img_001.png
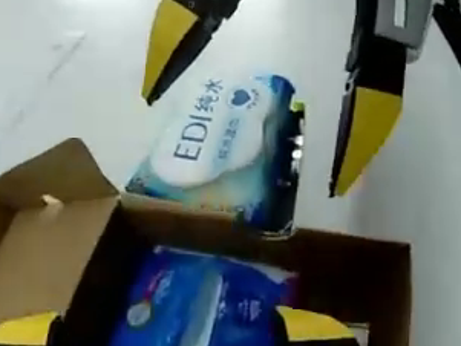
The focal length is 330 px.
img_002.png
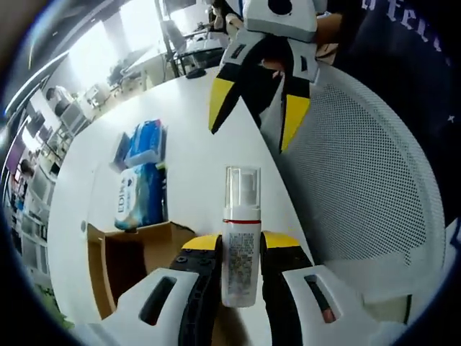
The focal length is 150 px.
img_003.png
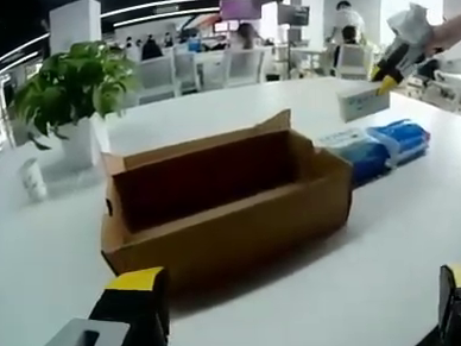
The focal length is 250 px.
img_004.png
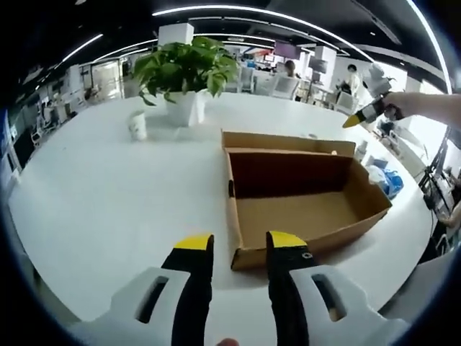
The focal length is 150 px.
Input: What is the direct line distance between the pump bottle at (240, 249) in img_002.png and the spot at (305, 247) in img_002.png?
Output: 18.7 centimetres
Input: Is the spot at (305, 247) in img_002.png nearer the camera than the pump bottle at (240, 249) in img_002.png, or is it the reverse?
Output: the pump bottle at (240, 249) in img_002.png
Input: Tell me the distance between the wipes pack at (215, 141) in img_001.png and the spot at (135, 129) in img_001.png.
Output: 12.9 centimetres
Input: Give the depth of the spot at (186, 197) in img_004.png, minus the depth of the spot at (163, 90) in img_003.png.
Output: -218.7 centimetres
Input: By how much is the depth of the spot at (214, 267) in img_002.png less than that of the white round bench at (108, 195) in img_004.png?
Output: 17.2 centimetres
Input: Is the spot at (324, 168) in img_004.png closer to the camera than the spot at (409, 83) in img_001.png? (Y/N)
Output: Y
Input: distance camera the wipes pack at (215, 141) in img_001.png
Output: 21.1 centimetres
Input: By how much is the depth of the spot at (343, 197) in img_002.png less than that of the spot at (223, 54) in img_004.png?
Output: 22.5 centimetres
